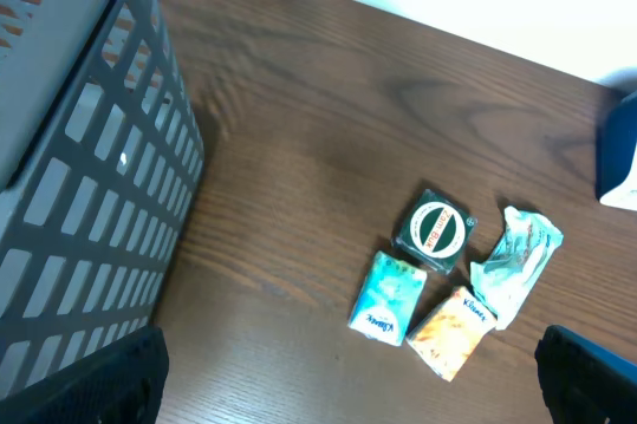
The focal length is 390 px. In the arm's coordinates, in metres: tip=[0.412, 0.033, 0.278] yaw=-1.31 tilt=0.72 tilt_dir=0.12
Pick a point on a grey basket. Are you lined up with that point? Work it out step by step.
Grey basket: at (82, 182)
Going straight down, the gripper lands at: (310, 323)
Offset right in the image: about -0.109 m
Offset up in the image: about 0.062 m
Image right, in the arm's axes = (cos(yaw), sin(yaw)) = (cos(-1.31), sin(-1.31)) = (0.258, -0.966)
Image up, in the arm's axes = (-sin(yaw), cos(yaw)) = (0.966, 0.258)
Move = offset right * image right + offset up * image up = -0.109 * (0.258, -0.966) + 0.062 * (0.966, 0.258) = (0.032, 0.121) m
Target = tip + move = (0.412, 0.033) + (0.032, 0.121) = (0.444, 0.154) m
Distance to move = sqrt(0.032^2 + 0.121^2) = 0.125 m
Lined up (within 0.02 m)? 0.125 >= 0.02, so no
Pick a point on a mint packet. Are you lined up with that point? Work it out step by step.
Mint packet: at (395, 281)
Going straight down, the gripper lands at: (310, 323)
Offset right in the image: about 0.077 m
Offset up in the image: about 0.039 m
Image right, in the arm's axes = (cos(yaw), sin(yaw)) = (cos(-1.31), sin(-1.31)) = (0.258, -0.966)
Image up, in the arm's axes = (-sin(yaw), cos(yaw)) = (0.966, 0.258)
Move = offset right * image right + offset up * image up = 0.077 * (0.258, -0.966) + 0.039 * (0.966, 0.258) = (0.058, -0.064) m
Target = tip + move = (0.412, 0.033) + (0.058, -0.064) = (0.470, -0.031) m
Distance to move = sqrt(0.058^2 + (-0.064)^2) = 0.086 m
Lined up (within 0.02 m)? 0.086 >= 0.02, so no
